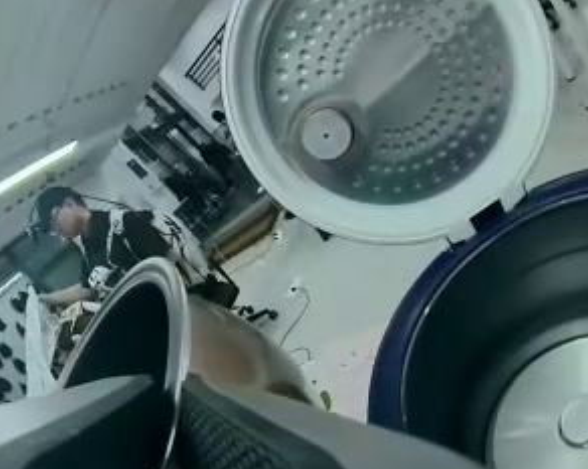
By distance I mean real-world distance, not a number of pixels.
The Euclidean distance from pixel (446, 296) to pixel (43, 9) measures 2.71 m.
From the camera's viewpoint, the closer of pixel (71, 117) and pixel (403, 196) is pixel (403, 196).
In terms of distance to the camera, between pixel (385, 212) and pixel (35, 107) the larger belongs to pixel (35, 107).
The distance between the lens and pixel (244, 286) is 3.13 m.
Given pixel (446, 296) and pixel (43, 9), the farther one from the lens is pixel (43, 9).
